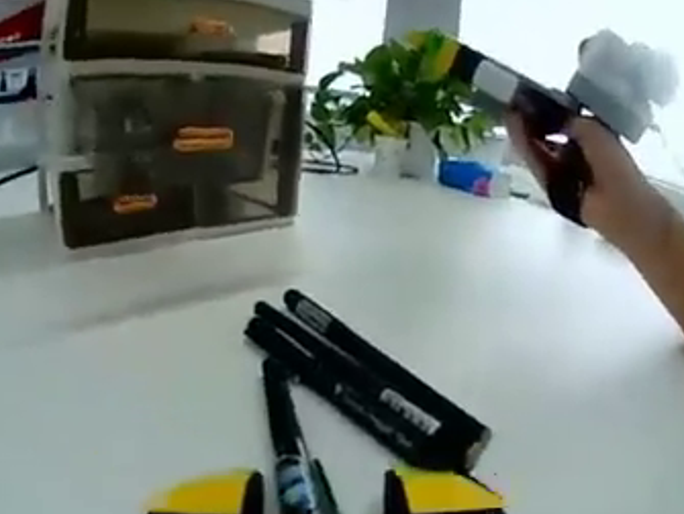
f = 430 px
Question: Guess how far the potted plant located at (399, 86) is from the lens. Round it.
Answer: 90cm

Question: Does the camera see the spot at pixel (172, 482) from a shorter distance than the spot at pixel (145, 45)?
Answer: Yes

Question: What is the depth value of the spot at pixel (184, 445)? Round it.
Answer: 13cm

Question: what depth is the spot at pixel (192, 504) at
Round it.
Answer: 9cm

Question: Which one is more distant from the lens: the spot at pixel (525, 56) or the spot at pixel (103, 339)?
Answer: The spot at pixel (525, 56)

